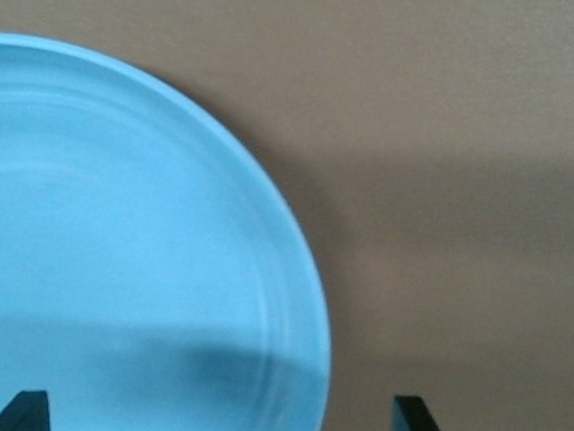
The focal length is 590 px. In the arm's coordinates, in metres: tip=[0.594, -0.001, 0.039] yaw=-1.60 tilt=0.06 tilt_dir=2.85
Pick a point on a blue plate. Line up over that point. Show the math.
Blue plate: at (14, 216)
Going straight down, the gripper lands at: (233, 355)
Gap right in the picture: about -0.071 m
Gap up in the picture: about 0.048 m
Picture right, in the arm's axes = (cos(yaw), sin(yaw)) = (cos(-1.60), sin(-1.60)) = (-0.029, -1.000)
Picture up, in the arm's axes = (-sin(yaw), cos(yaw)) = (1.000, -0.029)
Move = gap right * picture right + gap up * picture up = -0.071 * (-0.029, -1.000) + 0.048 * (1.000, -0.029) = (0.050, 0.070) m
Target = tip + move = (0.594, -0.001) + (0.050, 0.070) = (0.644, 0.069) m
Distance to move = sqrt(0.050^2 + 0.070^2) = 0.086 m
Lined up before the move (within 0.02 m)? 0.086 >= 0.02, so no
